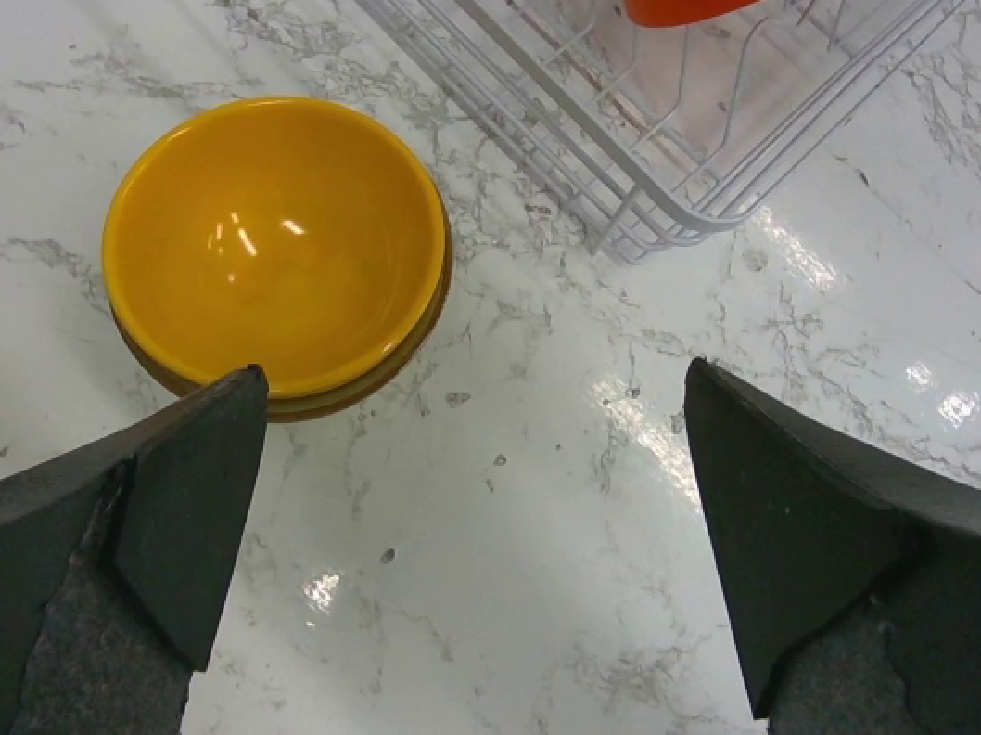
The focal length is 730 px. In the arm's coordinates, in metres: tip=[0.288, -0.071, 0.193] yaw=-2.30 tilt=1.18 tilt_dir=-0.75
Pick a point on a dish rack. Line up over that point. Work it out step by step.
Dish rack: at (490, 88)
Where the gripper would land: (455, 457)
Error right in the picture: about 0.016 m
Error up in the picture: about 0.187 m
Picture right, in the arm's axes = (cos(yaw), sin(yaw)) = (cos(-2.30), sin(-2.30)) = (-0.666, -0.746)
Picture up, in the arm's axes = (-sin(yaw), cos(yaw)) = (0.746, -0.666)
Move = error right * picture right + error up * picture up = 0.016 * (-0.666, -0.746) + 0.187 * (0.746, -0.666) = (0.129, -0.136) m
Goal = tip + move = (0.288, -0.071) + (0.129, -0.136) = (0.417, -0.207) m
Length of the move = sqrt(0.129^2 + (-0.136)^2) = 0.187 m
Lined up before the move (within 0.02 m)? 0.187 >= 0.02, so no
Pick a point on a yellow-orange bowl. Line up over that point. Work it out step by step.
Yellow-orange bowl: at (271, 242)
Where the gripper would land: (455, 457)
Error right in the picture: about -0.072 m
Error up in the picture: about 0.074 m
Picture right, in the arm's axes = (cos(yaw), sin(yaw)) = (cos(-2.30), sin(-2.30)) = (-0.666, -0.746)
Picture up, in the arm's axes = (-sin(yaw), cos(yaw)) = (0.746, -0.666)
Move = error right * picture right + error up * picture up = -0.072 * (-0.666, -0.746) + 0.074 * (0.746, -0.666) = (0.103, 0.004) m
Goal = tip + move = (0.288, -0.071) + (0.103, 0.004) = (0.391, -0.067) m
Length of the move = sqrt(0.103^2 + 0.004^2) = 0.103 m
Lined up before the move (within 0.02 m)? 0.103 >= 0.02, so no
